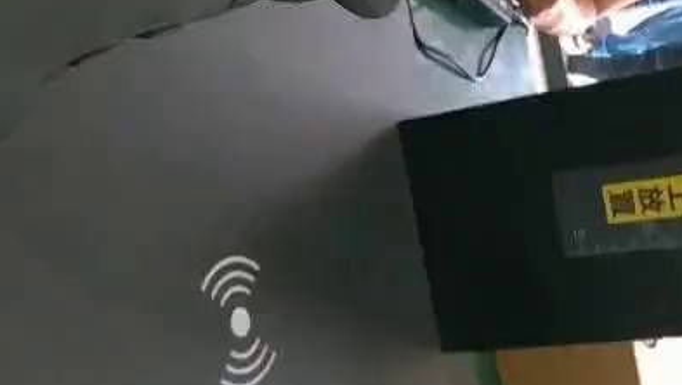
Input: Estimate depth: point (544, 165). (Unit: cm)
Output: Looks like 40.9 centimeters.
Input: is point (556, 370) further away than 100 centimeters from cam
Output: no
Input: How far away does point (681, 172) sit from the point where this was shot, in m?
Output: It's 0.365 meters away.
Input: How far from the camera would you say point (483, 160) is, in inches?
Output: 16.9 inches from the camera.
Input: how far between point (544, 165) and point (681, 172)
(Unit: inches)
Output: Around 3.0 inches, point to point.
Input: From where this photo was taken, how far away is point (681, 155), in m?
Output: 0.364 meters from the camera.
